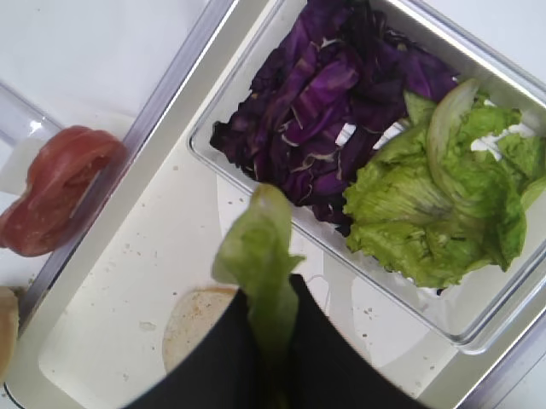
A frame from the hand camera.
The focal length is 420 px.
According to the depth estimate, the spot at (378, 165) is 10 inches from the camera.
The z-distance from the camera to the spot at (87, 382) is 12 inches.
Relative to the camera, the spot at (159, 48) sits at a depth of 11 inches.
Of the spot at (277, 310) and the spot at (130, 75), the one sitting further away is the spot at (130, 75).
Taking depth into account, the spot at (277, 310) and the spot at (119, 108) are 9 inches apart.
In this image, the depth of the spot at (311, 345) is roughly 3 inches.
